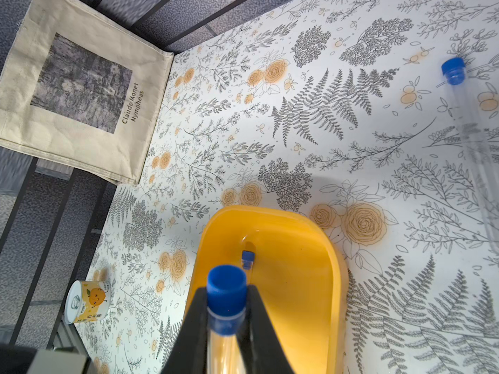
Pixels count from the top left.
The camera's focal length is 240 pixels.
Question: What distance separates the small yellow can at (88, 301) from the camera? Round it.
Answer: ~47 cm

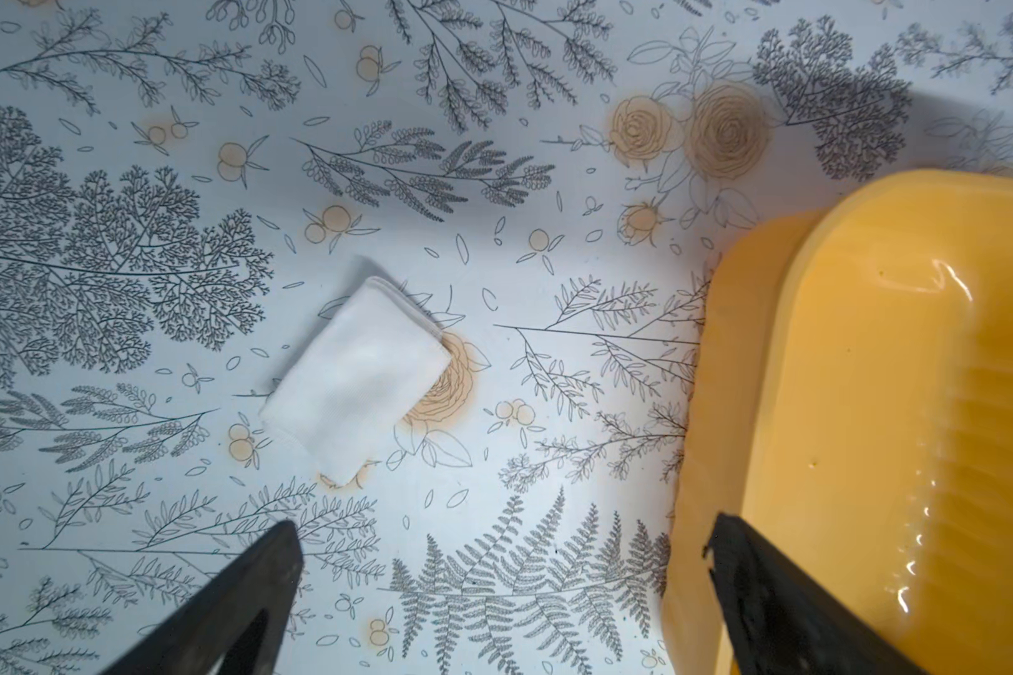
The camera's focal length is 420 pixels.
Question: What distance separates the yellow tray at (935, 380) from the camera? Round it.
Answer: ~21 cm

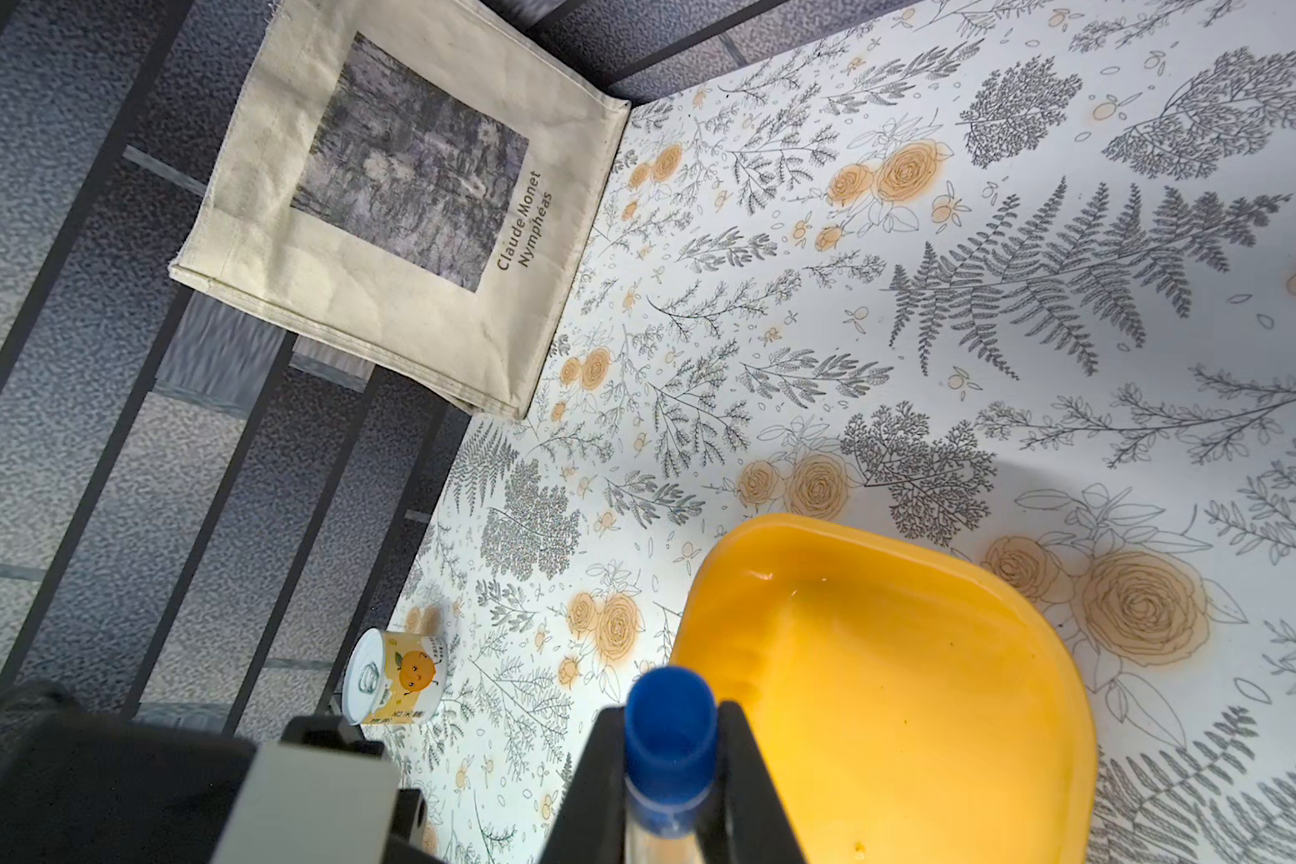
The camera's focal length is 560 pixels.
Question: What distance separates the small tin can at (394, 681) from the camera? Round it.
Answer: ~48 cm

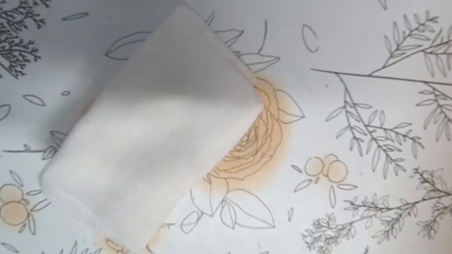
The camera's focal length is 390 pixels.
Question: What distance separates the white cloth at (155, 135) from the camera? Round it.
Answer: ~14 cm

